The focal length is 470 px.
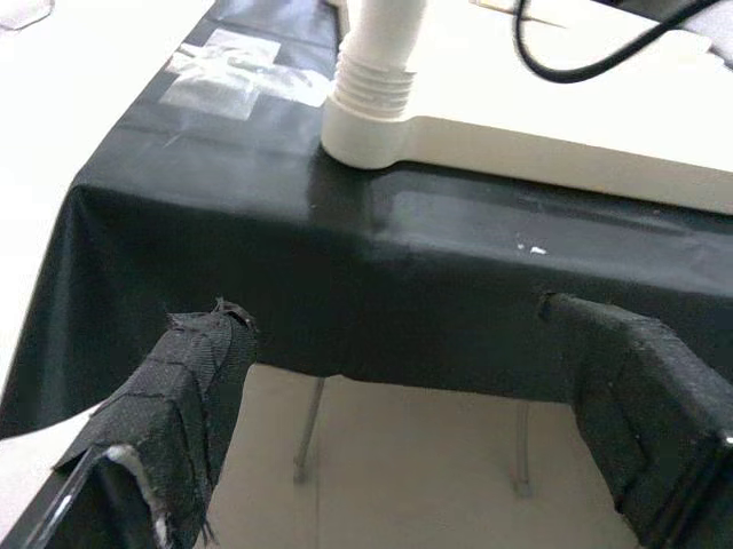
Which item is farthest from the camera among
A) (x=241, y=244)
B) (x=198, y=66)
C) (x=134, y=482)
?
(x=198, y=66)

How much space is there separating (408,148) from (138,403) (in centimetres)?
23.1

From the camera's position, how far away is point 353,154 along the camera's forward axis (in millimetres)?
257

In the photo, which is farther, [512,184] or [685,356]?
[512,184]

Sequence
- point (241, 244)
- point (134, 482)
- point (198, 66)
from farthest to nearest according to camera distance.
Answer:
point (198, 66), point (241, 244), point (134, 482)

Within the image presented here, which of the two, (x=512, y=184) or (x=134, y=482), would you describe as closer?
(x=134, y=482)

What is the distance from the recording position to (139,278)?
0.727 ft

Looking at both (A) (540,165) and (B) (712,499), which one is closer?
(B) (712,499)

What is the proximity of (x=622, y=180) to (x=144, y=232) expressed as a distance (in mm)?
278

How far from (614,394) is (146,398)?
7.4cm

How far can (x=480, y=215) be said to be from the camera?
10.25 inches

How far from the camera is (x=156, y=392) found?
0.066 m

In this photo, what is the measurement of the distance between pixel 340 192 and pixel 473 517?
0.781 meters

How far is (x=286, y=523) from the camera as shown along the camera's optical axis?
0.771 meters

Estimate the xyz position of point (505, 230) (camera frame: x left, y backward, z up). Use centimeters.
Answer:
(-7.6, -25.7, 2.6)

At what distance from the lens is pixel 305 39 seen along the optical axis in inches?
14.59

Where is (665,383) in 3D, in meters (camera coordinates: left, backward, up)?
(-0.044, -0.069, -0.016)

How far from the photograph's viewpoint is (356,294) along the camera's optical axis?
235 mm

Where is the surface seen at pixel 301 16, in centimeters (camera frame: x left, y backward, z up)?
(5.6, -39.9, 22.6)

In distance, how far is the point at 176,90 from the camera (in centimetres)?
27.4

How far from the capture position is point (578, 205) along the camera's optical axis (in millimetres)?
291

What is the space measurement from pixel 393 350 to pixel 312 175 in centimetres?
10.3
